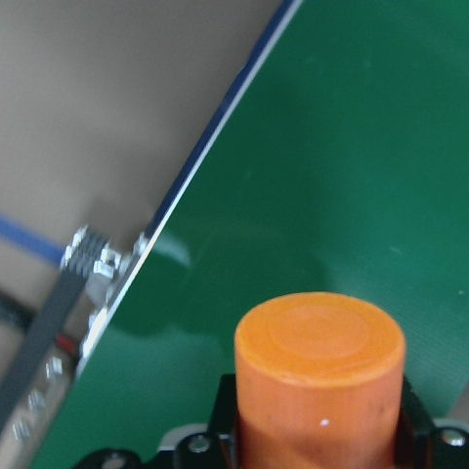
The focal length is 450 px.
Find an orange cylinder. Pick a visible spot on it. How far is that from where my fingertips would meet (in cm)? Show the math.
Where the fingertips would meet: at (310, 398), depth ≈ 16.0 cm
Orange cylinder: at (321, 356), depth ≈ 11.6 cm
Forward = object depth - fingertip depth = 11.6 - 16.0 = -4.4 cm
Right of the fingertips ≈ -0.1 cm
Down from the fingertips ≈ -2.7 cm
Straight-line distance = √(forward² + right² + down²) = √((-4.4)² + (-0.1)² + (-2.7)²) = 5.2 cm
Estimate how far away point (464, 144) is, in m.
0.17
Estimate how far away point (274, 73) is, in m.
0.15
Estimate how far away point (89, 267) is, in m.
0.23
